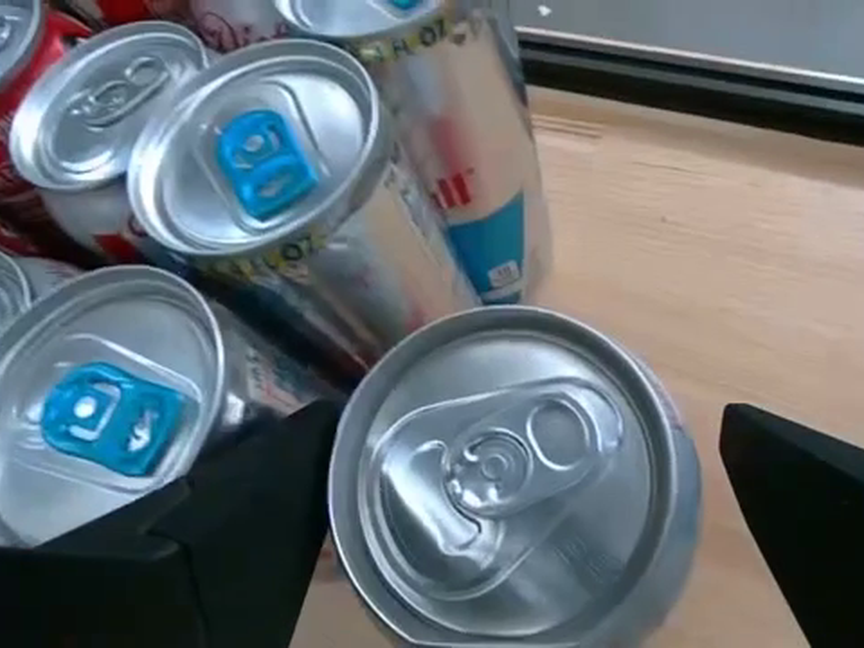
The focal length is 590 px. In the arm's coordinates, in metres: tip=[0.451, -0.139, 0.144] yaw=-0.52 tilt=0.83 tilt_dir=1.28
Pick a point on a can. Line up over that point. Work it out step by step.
Can: at (508, 477)
Where the gripper would land: (547, 422)
Error right in the picture ≈ -0.004 m
Error up in the picture ≈ -0.013 m
Picture right, in the arm's axes = (cos(yaw), sin(yaw)) = (cos(-0.52), sin(-0.52)) = (0.868, -0.497)
Picture up, in the arm's axes = (-sin(yaw), cos(yaw)) = (0.497, 0.868)
Move = error right · picture right + error up · picture up = -0.004 · (0.868, -0.497) + (-0.013) · (0.497, 0.868) = (-0.010, -0.009) m
Goal = tip + move = (0.451, -0.139) + (-0.010, -0.009) = (0.441, -0.148) m
Distance to move = √((-0.010)² + (-0.009)²) = 0.013 m
Lined up already (within 0.02 m)? 0.013 < 0.02, so yes
